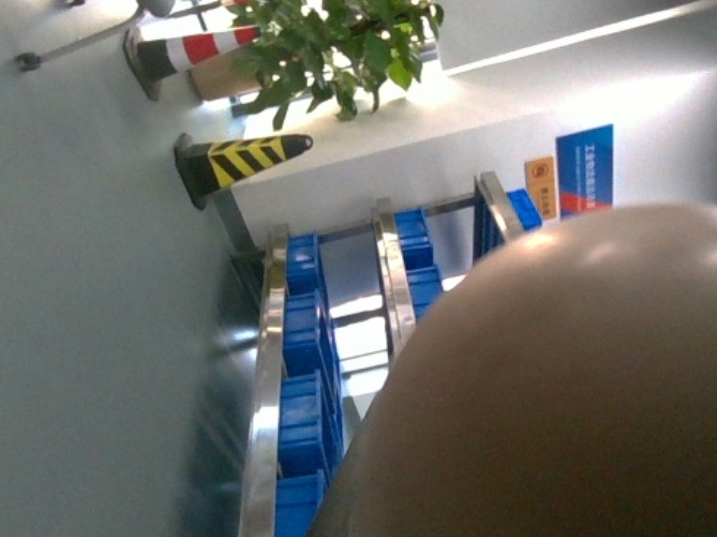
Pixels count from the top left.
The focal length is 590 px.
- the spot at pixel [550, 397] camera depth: 72 millimeters
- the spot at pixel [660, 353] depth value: 70 millimeters
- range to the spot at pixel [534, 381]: 74 millimeters
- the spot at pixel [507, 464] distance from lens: 72 millimeters
